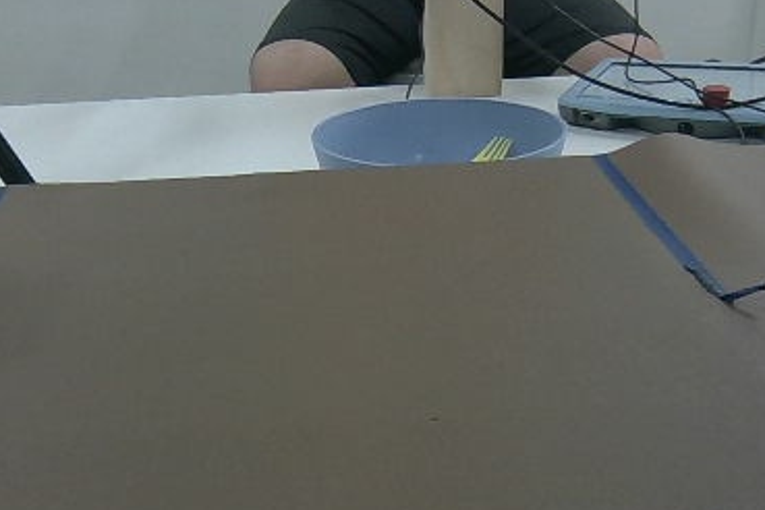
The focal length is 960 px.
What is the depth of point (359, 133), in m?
0.793
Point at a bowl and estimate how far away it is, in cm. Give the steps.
Pixel: (421, 131)
Edge pixels: (311, 137), (564, 124)
Apparent size = sqrt((564 - 311)^2 + (137 - 124)^2) = 253 px
Real size: about 19.8 cm
Depth = focal length * real size / apparent size = 960 * 19.8 / 253 = 75.1 cm
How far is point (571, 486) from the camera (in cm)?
33.2
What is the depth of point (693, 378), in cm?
39.4
